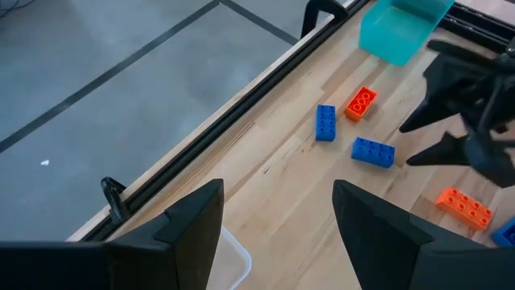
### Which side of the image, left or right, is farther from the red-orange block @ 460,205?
left

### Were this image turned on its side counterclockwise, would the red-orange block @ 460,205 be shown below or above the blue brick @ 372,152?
above

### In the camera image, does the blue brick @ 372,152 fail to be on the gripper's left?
yes

